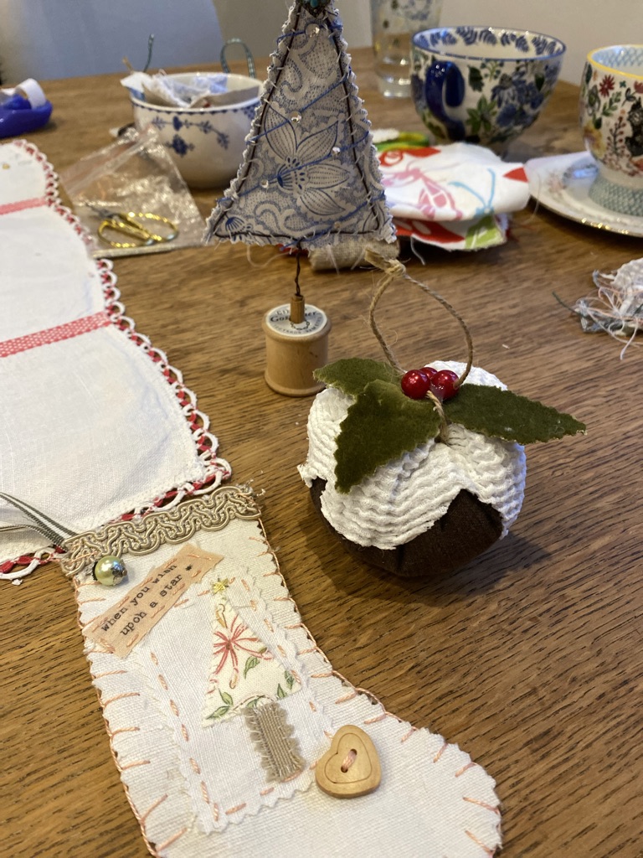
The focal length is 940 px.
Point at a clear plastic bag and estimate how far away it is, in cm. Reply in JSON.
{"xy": [134, 198], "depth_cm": 60.4}
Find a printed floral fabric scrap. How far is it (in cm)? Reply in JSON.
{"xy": [451, 191], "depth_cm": 55.5}
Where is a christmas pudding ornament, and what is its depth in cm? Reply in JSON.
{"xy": [420, 454], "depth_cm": 34.9}
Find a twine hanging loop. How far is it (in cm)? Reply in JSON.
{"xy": [382, 287], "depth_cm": 35.8}
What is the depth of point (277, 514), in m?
0.403
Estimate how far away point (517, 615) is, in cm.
36.6
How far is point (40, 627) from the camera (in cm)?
35.9
